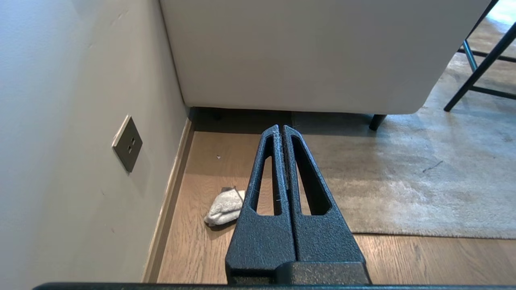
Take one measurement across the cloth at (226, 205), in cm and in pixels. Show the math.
True size: about 12.2 cm
Edges: (216, 225), (236, 190)
Size in pixels = sqrt((236 - 216)^2 + (225 - 190)^2) = 40 px
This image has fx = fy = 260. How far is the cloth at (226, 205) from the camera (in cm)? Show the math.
Distance = focal length * true size / size in pixels = 260 * 12.2 / 40 = 79.3 cm
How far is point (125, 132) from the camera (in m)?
0.504
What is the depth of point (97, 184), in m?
0.434
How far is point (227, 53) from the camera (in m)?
0.763
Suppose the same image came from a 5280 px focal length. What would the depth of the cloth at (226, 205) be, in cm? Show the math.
Distance = focal length * true size / size in pixels = 5280 * 12.2 / 40 = 1610.4 cm
